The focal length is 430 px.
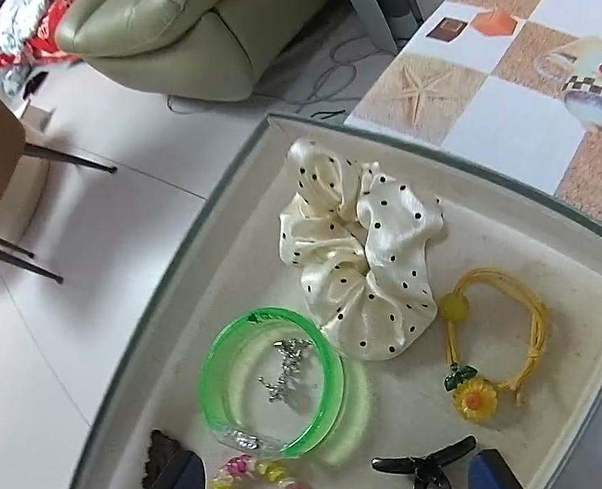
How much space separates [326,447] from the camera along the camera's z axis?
0.180m

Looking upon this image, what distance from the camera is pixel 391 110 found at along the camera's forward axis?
0.247m

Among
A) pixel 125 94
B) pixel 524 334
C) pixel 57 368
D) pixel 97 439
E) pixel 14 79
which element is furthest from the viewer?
pixel 14 79

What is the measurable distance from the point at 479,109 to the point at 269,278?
15.3 cm

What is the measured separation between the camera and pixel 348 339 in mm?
181

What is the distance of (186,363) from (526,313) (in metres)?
0.188

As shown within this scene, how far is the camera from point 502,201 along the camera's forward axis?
0.571 feet

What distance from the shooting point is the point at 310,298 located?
0.607 ft

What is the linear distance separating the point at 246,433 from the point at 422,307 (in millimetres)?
105

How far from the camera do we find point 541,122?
200mm

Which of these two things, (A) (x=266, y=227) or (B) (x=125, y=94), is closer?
(A) (x=266, y=227)

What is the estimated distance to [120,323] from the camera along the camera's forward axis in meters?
1.156

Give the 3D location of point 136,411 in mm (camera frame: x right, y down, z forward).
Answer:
(-106, 100, 240)

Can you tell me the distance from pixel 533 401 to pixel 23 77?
438.5cm

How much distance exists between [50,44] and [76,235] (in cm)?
152.7

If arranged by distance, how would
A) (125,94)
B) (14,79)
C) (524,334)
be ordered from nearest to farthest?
(524,334) < (125,94) < (14,79)

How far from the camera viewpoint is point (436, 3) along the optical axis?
2.963 feet

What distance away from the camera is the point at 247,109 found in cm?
122.1

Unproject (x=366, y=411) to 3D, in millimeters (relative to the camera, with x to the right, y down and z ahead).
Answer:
(29, 74, 179)

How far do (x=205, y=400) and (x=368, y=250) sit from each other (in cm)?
11.5

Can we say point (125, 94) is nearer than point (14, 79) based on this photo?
Yes

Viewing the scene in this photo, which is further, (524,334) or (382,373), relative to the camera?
(382,373)

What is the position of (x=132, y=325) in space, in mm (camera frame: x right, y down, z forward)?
(-479, 208, 1129)
